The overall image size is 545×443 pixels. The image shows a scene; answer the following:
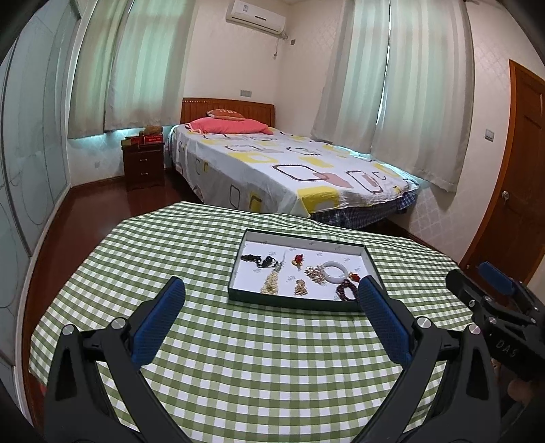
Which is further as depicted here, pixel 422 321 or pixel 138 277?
pixel 138 277

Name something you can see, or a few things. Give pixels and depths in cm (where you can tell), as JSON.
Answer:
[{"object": "pale bead strand", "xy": [271, 283]}, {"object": "tray", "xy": [371, 264], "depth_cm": 47.3}, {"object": "white bangle", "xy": [336, 271]}, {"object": "small red ornament", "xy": [298, 259], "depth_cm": 49.0}, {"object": "bench", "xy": [238, 358], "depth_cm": 26.7}, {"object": "dark red bead bracelet", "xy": [346, 291]}]

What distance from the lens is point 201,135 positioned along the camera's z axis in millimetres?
1735

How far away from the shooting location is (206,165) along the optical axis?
4.095ft

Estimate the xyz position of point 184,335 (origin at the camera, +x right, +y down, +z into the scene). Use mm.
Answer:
(-143, 187, 281)

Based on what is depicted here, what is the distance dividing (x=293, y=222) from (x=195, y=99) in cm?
219.3

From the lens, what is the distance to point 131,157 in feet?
5.389

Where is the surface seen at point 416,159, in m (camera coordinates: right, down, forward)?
(1.184, -0.503, 1.382)

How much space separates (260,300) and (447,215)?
1.785 m

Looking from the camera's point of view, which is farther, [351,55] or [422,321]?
[351,55]

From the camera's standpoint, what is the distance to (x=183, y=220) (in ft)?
1.900

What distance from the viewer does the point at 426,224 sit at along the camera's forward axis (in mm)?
1486

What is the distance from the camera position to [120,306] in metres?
0.291

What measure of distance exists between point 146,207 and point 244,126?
131.2cm

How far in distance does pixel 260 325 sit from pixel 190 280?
16.8 centimetres

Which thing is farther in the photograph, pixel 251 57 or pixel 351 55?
pixel 251 57

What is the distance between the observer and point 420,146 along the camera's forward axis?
1.321 m

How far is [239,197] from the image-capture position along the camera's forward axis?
981 mm
